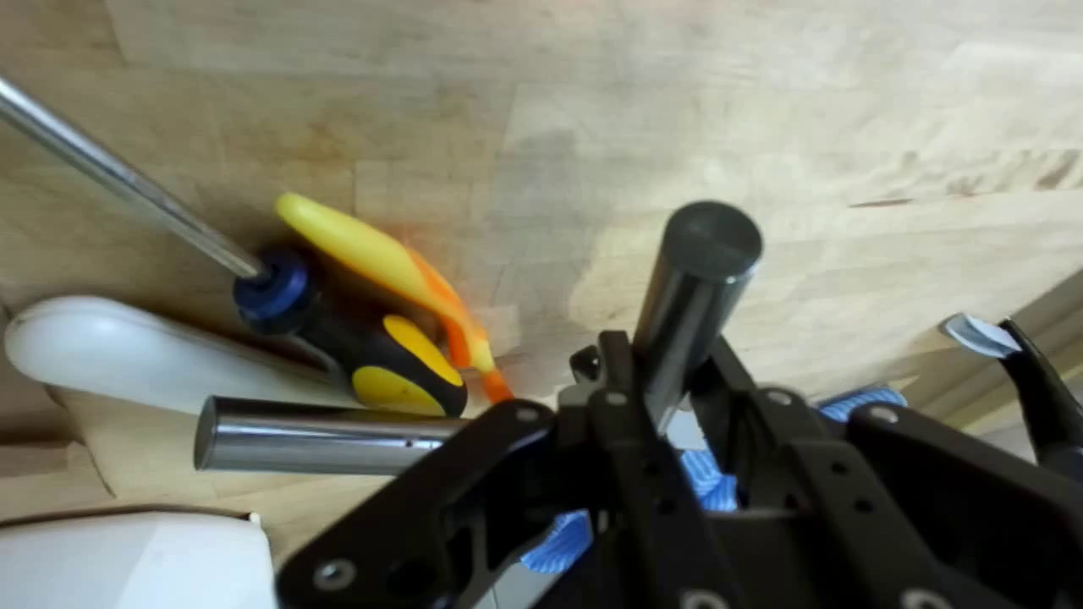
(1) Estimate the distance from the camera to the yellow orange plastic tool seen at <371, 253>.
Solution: 15.9 cm
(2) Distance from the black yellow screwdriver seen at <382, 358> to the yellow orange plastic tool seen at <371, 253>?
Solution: 3.4 cm
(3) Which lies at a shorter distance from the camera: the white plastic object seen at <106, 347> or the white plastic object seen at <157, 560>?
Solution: The white plastic object seen at <106, 347>
